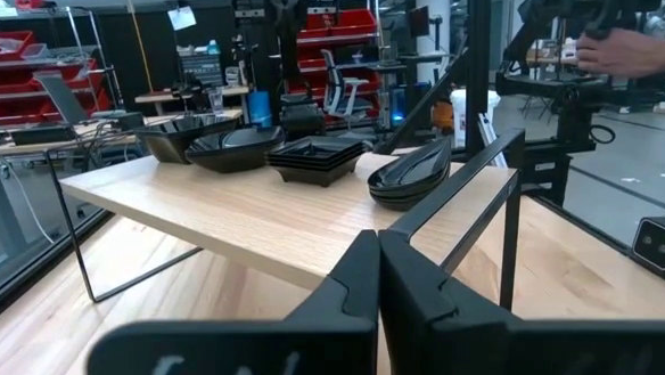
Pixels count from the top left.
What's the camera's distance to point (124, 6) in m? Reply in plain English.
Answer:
The camera's distance to point (124, 6) comes out to 4.18m.
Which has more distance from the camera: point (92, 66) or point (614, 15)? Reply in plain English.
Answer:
Of the pair point (614, 15) and point (92, 66), the one farther out is point (92, 66).
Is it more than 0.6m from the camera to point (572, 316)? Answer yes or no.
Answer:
No
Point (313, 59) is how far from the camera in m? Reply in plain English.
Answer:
Measured from the camera, point (313, 59) is 3.83m away.
